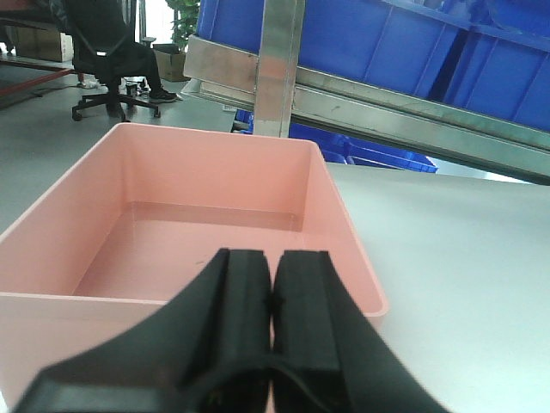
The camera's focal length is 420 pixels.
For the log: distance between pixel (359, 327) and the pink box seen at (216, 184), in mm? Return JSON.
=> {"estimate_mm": 452}
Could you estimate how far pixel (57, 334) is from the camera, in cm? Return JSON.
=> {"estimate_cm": 23.6}
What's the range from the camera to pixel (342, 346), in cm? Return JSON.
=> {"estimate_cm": 7.5}
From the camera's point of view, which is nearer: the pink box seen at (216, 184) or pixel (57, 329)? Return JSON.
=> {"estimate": "pixel (57, 329)"}
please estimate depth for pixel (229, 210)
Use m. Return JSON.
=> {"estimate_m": 0.537}
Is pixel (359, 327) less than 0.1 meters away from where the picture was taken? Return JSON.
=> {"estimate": true}
